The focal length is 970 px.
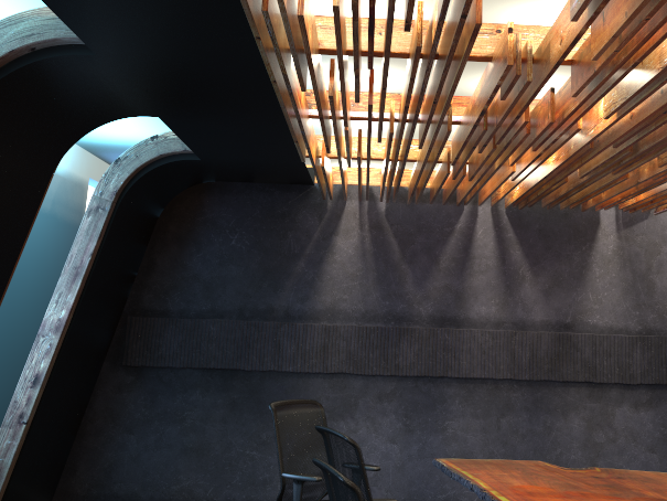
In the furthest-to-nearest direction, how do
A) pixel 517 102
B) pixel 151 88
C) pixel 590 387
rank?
pixel 590 387, pixel 151 88, pixel 517 102

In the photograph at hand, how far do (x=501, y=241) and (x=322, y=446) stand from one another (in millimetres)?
3322

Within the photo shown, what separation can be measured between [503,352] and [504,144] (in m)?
3.69

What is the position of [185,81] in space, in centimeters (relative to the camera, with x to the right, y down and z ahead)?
(-83, -94, 540)

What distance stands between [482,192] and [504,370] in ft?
5.60

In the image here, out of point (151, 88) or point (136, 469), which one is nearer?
point (151, 88)

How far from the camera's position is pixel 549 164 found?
7226mm

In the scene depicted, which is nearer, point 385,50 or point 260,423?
point 385,50

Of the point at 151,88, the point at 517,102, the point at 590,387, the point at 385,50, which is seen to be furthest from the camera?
the point at 590,387

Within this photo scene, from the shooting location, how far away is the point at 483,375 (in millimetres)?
9541

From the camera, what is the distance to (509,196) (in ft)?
30.4

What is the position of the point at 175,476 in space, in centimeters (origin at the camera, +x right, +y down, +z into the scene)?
(-143, 202, 959)

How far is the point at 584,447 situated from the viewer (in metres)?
9.49

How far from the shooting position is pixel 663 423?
31.1 ft

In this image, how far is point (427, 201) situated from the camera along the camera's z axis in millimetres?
9693

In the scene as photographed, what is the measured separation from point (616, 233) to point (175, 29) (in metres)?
6.38

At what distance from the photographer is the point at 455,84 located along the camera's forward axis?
4.64m

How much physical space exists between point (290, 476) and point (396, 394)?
3.08m

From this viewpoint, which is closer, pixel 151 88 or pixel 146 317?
pixel 151 88

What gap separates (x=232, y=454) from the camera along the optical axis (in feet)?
31.5

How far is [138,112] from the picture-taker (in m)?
6.32

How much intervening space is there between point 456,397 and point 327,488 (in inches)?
214

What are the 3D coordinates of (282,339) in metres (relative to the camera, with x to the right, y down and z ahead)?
(-0.47, 0.82, 9.63)
